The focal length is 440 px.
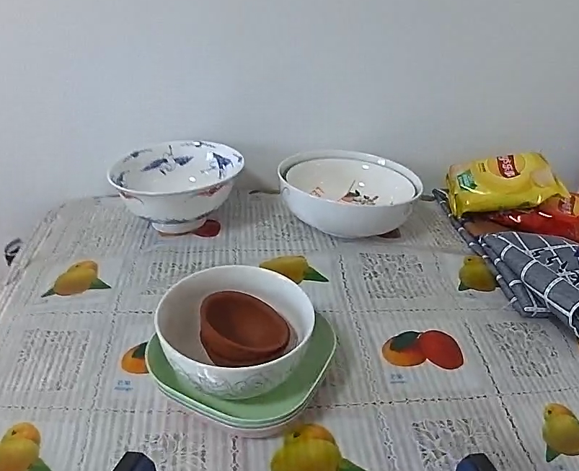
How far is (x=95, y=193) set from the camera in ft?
2.218

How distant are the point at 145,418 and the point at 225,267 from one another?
5.74 inches

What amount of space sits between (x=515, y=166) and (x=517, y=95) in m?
0.160

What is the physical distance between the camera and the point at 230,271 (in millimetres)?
383

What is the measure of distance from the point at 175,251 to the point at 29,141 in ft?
1.118

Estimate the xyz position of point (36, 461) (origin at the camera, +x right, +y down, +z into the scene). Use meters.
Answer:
(-0.206, 0.165, 0.277)

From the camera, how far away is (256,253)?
539mm

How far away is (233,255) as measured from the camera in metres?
0.533

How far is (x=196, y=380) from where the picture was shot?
0.978 feet

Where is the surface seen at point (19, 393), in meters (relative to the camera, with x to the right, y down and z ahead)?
(-0.252, 0.130, 0.335)

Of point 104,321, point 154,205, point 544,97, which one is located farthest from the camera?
point 544,97

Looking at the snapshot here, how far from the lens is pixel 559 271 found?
0.498m

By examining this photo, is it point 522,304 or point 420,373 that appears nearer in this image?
point 420,373

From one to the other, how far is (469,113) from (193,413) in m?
0.627

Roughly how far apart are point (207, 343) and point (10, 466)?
19.7 cm

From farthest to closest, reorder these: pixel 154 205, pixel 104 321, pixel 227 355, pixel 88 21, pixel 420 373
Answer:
1. pixel 88 21
2. pixel 154 205
3. pixel 104 321
4. pixel 420 373
5. pixel 227 355

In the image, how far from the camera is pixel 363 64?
2.092 feet

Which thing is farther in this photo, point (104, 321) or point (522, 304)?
point (522, 304)

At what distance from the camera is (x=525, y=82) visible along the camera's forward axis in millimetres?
662

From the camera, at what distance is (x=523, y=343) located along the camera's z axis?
1.391ft

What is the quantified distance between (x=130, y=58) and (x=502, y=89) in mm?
585

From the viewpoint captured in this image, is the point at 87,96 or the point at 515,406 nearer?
the point at 515,406

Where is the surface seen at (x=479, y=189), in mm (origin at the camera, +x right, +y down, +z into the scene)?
(277, -79, 614)
